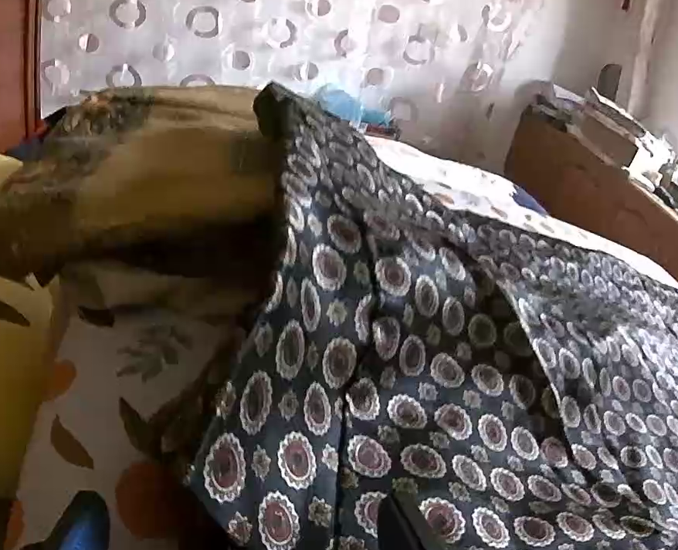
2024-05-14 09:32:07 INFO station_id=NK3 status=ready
<question>Estimate the camera's range to the point at (211, 263).</question>
<answer>Estimated at 18.6 centimetres.</answer>
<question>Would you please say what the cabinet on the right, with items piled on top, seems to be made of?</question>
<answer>It seems to be made of wood.</answer>
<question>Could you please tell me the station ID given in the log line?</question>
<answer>NK3</answer>
<question>Give the depth of the spot at (130, 188) relative to the camera.</question>
<answer>Roughly 18.2 centimetres.</answer>
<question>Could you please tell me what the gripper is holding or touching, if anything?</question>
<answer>The gripper's tips are close to the patterned fabric, but it isn't clear whether they are touching or holding it.</answer>
<question>Are the camera and the dark navy garment at (448, 403) separated by more than 10 centimetres? True or false?</question>
<answer>True</answer>
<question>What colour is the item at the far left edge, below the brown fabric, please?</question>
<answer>Yellow</answer>
